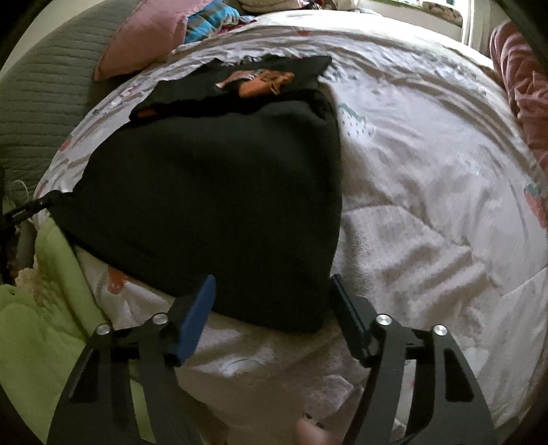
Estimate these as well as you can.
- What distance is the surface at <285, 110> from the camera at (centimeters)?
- 22.1 cm
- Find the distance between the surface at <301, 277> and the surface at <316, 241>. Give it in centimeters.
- 2.6 cm
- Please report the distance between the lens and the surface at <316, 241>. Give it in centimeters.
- 13.5 cm
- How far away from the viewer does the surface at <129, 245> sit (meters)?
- 0.163 m
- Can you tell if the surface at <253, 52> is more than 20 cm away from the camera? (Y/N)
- Y
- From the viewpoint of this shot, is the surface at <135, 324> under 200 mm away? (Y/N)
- Y
